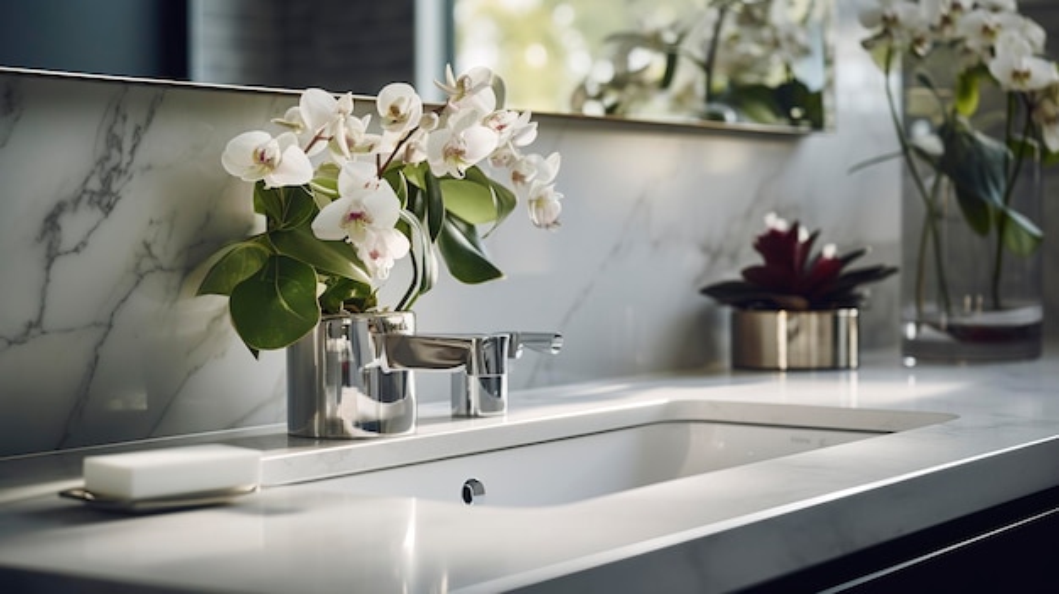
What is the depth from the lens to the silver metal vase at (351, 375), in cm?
136.5
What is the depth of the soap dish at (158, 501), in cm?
104.0
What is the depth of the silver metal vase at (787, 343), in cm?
204.7
